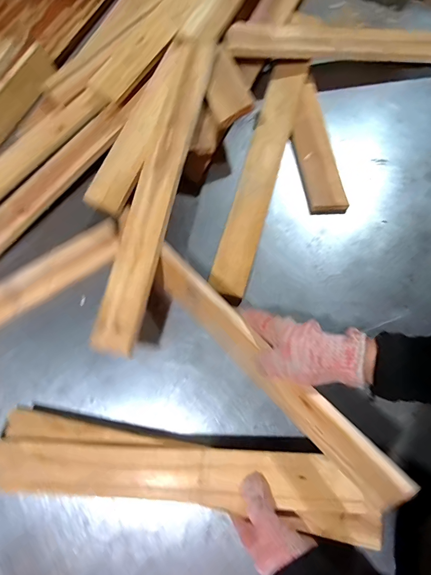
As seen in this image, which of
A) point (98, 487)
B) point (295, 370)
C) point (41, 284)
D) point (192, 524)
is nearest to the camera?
point (295, 370)

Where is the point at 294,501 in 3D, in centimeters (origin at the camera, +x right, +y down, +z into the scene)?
(9.4, 25.2, 42.3)

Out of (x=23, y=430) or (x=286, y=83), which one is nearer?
(x=23, y=430)

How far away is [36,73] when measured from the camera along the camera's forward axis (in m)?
0.665

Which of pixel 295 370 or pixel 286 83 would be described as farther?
pixel 286 83

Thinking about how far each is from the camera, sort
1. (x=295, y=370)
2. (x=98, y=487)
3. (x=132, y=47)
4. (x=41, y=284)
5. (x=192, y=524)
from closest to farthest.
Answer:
(x=295, y=370)
(x=98, y=487)
(x=192, y=524)
(x=41, y=284)
(x=132, y=47)

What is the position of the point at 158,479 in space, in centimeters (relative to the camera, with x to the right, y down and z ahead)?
(-7.0, 23.7, 44.1)

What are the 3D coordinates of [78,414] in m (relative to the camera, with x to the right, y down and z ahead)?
(-0.201, 0.187, 0.527)

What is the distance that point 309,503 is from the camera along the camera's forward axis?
0.420 metres

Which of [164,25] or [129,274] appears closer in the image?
[129,274]

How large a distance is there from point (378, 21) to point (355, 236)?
47.6 cm

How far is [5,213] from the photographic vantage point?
578 mm

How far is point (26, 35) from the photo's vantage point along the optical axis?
716 millimetres

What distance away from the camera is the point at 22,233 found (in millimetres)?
573

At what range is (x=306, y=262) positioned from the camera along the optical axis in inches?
22.52

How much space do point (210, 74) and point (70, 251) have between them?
358mm

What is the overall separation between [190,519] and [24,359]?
1.105 ft

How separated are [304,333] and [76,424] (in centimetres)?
33.0

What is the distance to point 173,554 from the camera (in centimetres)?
47.8

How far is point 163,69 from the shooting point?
1.891 feet

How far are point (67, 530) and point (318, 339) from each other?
1.415ft

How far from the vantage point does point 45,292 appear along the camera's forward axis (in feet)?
1.837

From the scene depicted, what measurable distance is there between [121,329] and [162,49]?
478 millimetres
